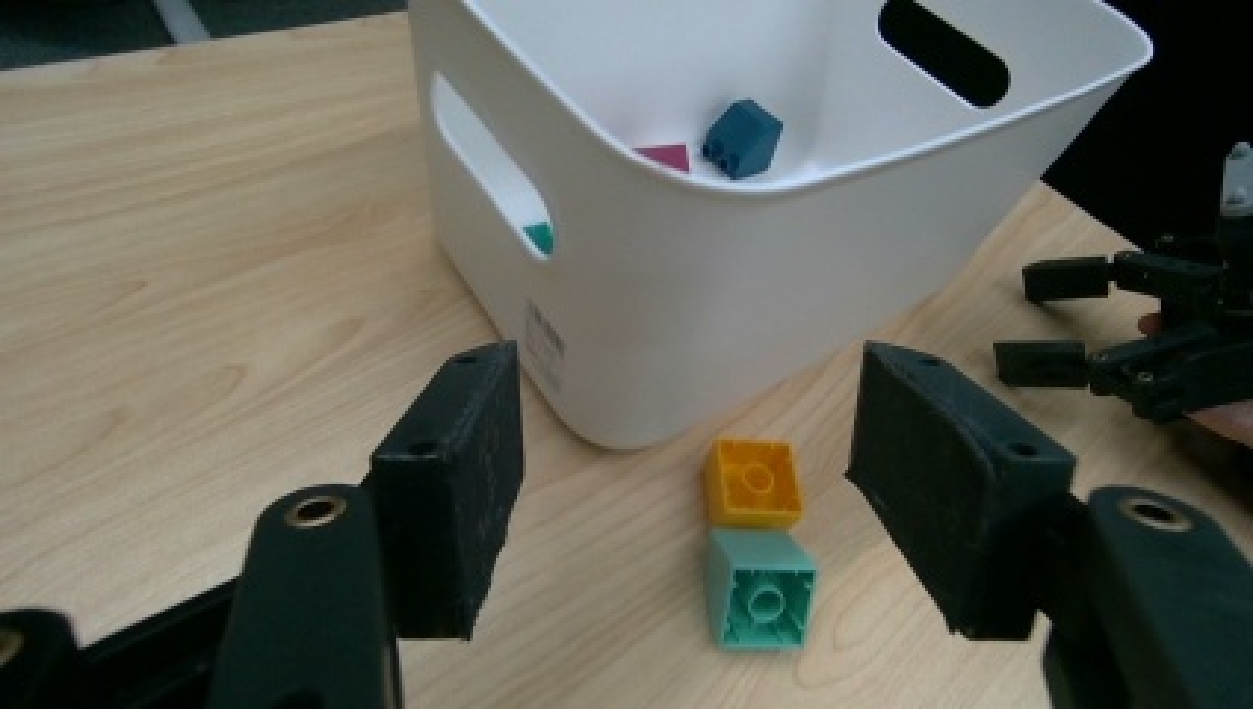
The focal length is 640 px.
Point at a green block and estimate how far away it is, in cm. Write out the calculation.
Location: (758, 568)
Edges: (760, 530), (760, 648)
Size in the image = 648 − 530 = 118 px
Real size ≈ 4.1 cm
Distance = focal length × real size ÷ size in the image = 640 × 4.1 ÷ 118 = 22.2 cm
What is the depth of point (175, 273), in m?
0.281
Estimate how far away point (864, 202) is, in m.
0.179
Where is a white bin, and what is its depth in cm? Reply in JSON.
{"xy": [710, 279], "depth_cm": 17.3}
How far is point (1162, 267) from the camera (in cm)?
32.1
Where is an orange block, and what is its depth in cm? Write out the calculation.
Location: (749, 468)
Edges: (707, 483), (796, 483)
Size in the image = 796 − 707 = 89 px
Real size ≈ 3.5 cm
Distance = focal length × real size ÷ size in the image = 640 × 3.5 ÷ 89 = 25.2 cm
